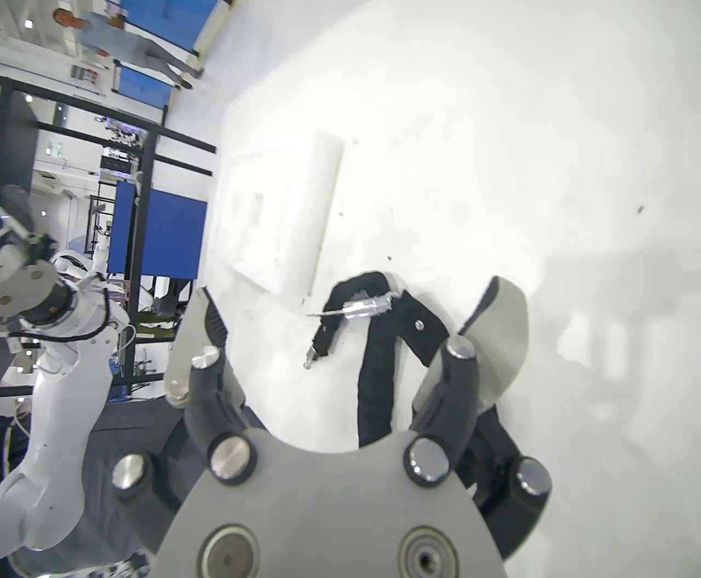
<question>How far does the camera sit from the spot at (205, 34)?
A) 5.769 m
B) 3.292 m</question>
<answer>B</answer>
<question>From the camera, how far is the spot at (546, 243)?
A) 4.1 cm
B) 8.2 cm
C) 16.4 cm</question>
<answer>C</answer>
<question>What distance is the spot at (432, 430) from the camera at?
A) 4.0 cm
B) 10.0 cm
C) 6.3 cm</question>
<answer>C</answer>
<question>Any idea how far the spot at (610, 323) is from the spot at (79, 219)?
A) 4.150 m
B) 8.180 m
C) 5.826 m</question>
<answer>C</answer>
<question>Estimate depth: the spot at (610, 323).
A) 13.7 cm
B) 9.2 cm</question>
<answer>A</answer>
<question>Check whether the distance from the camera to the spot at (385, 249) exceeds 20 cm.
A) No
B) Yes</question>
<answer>B</answer>
